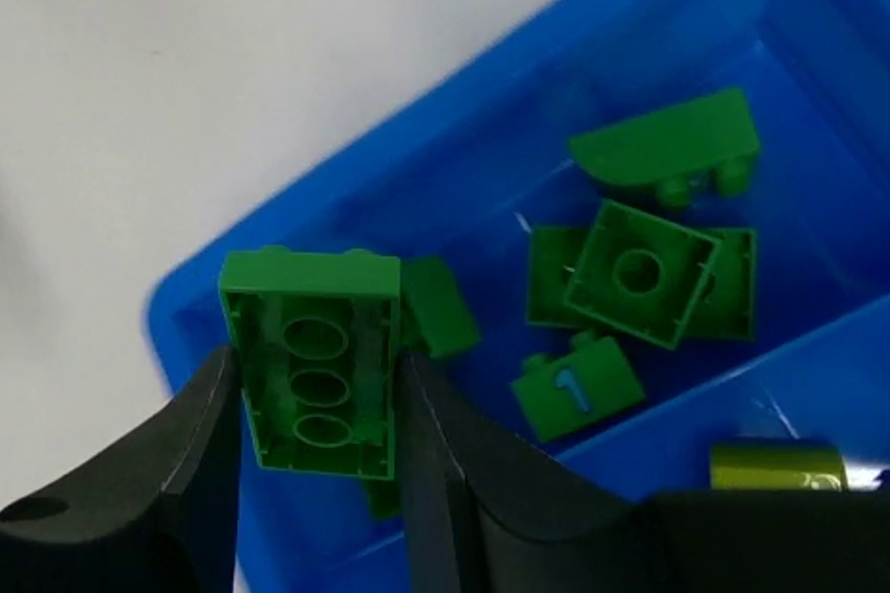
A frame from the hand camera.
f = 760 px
**Question:** In terms of width, is the green brick @ x=642, y=272 smaller than 0.06 m?
**Answer:** yes

**Question:** Keeping the camera still, which direction would the green brick @ x=642, y=272 have to move to be centred left-to-right in the image? Answer left or right.
**Answer:** left

